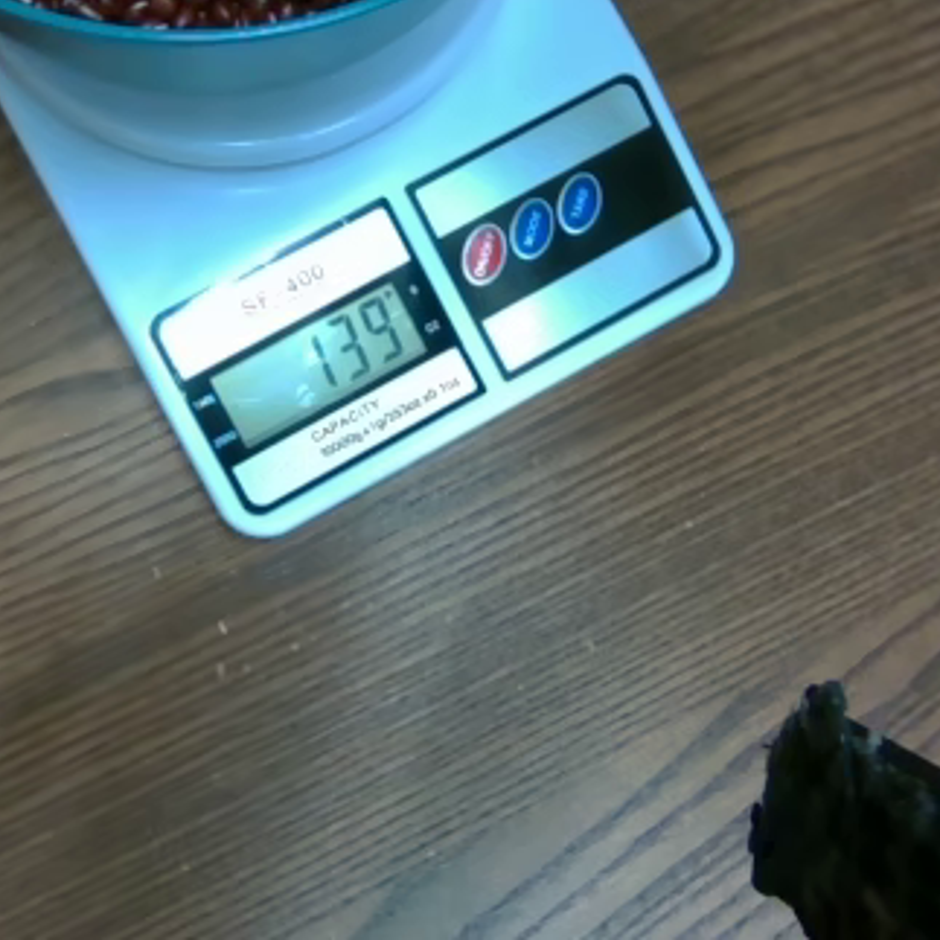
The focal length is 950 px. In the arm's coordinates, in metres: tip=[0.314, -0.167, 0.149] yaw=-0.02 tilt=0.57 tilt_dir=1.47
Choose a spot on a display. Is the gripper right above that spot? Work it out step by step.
Display: at (353, 344)
Going straight down, the gripper lands at: (300, 615)
Error right in the image ≈ 0.012 m
Error up in the image ≈ 0.068 m
Image right, in the arm's axes = (cos(yaw), sin(yaw)) = (cos(-0.02), sin(-0.02)) = (1.000, -0.020)
Image up, in the arm's axes = (-sin(yaw), cos(yaw)) = (0.020, 1.000)
Move = error right · image right + error up · image up = 0.012 · (1.000, -0.020) + 0.068 · (0.020, 1.000) = (0.013, 0.068) m
New position = tip + move = (0.314, -0.167) + (0.013, 0.068) = (0.327, -0.099) m
Length of the move = √(0.013² + 0.068²) = 0.069 m
Lined up (within 0.02 m)? 0.069 ≥ 0.02, so no
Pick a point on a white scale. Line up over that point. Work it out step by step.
White scale: at (379, 243)
Going straight down, the gripper lands at: (300, 615)
Error right in the image ≈ 0.018 m
Error up in the image ≈ 0.094 m
Image right, in the arm's axes = (cos(yaw), sin(yaw)) = (cos(-0.02), sin(-0.02)) = (1.000, -0.020)
Image up, in the arm's axes = (-sin(yaw), cos(yaw)) = (0.020, 1.000)
Move = error right · image right + error up · image up = 0.018 · (1.000, -0.020) + 0.094 · (0.020, 1.000) = (0.020, 0.094) m
New position = tip + move = (0.314, -0.167) + (0.020, 0.094) = (0.334, -0.073) m
Length of the move = √(0.020² + 0.094²) = 0.096 m
Lined up to begin with (within 0.02 m)? 0.096 ≥ 0.02, so no
